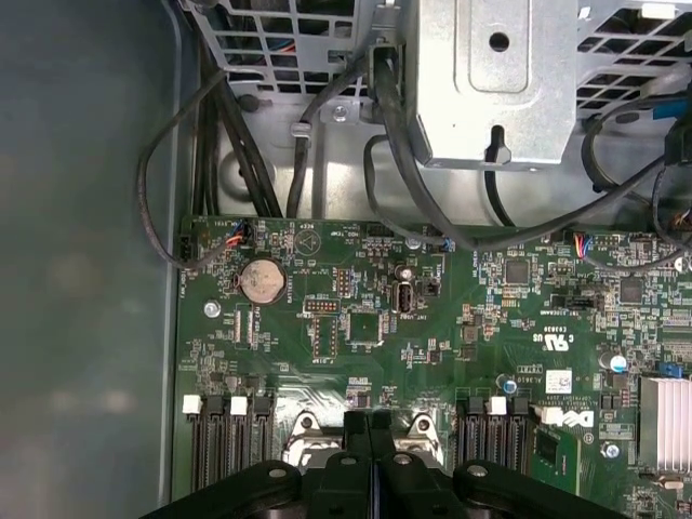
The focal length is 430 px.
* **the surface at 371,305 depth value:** 20.6 centimeters.
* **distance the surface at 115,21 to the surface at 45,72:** 4.8 centimeters.
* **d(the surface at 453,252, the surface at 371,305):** 4.7 centimeters.
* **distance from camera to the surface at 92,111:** 12.8 centimeters.
